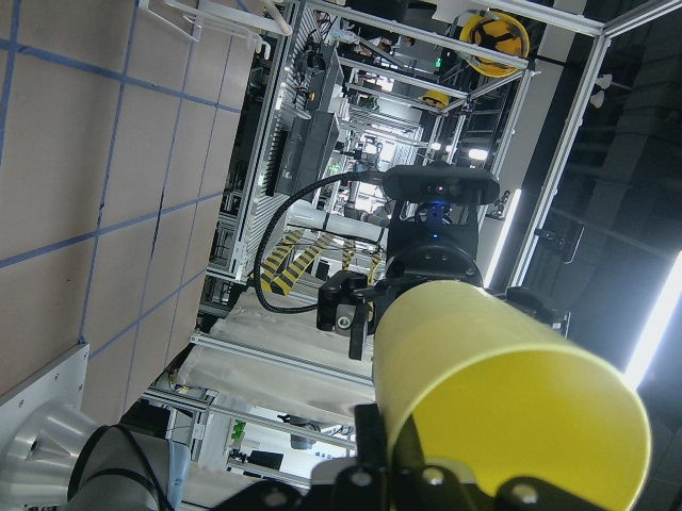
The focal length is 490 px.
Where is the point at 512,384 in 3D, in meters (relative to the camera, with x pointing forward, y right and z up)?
(0.182, 0.062, -0.047)

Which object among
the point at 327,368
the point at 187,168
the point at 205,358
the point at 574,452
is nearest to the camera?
the point at 574,452

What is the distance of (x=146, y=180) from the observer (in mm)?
908

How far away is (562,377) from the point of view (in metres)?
0.162

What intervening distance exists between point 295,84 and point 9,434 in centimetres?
181.2

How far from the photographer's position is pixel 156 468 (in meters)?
0.684

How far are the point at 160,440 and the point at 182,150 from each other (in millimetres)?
592

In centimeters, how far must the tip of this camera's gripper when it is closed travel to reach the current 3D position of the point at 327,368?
151.7

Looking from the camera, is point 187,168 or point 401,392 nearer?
point 401,392

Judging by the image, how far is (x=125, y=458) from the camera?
684mm

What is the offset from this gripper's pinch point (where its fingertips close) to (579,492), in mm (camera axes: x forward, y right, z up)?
(3, 66, -21)

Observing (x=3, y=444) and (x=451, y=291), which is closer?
(x=451, y=291)

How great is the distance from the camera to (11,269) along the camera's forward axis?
1.938ft

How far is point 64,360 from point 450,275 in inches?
26.38

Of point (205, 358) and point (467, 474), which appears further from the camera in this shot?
point (205, 358)

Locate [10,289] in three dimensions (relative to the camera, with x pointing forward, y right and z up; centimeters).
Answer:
(59.8, -40.5, -3.8)

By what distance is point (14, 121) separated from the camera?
20.74 inches

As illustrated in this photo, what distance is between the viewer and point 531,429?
0.178m

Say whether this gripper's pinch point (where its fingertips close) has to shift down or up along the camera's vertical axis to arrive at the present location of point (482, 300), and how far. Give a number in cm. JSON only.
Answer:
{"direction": "up", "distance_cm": 4.3}

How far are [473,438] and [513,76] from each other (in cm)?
217.4

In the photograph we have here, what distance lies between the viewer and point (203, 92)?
1.076 metres

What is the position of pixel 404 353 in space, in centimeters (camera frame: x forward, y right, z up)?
(14.8, 1.8, -2.9)

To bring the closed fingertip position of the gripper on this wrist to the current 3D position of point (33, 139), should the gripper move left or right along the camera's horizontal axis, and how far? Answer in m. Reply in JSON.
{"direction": "left", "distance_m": 0.369}

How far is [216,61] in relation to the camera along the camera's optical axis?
1.107 m

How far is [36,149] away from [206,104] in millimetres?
589

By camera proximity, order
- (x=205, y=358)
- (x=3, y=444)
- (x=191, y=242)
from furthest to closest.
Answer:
(x=205, y=358) > (x=191, y=242) > (x=3, y=444)

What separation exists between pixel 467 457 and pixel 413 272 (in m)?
0.178
